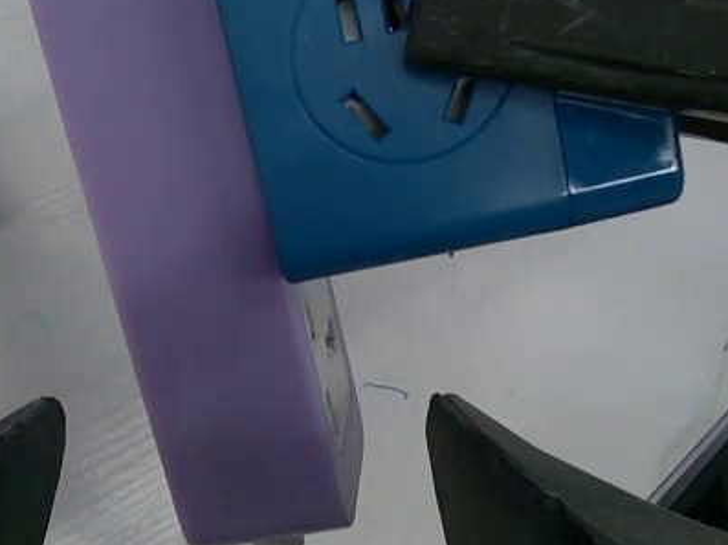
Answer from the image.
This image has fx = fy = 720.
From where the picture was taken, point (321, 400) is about 12.0 centimeters away.
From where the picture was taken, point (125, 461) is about 24.6 centimeters away.
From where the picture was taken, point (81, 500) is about 23.5 centimeters away.
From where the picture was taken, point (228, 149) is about 11.0 centimeters away.
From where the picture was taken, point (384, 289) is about 32.2 centimeters away.
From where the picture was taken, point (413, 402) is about 32.1 centimeters away.
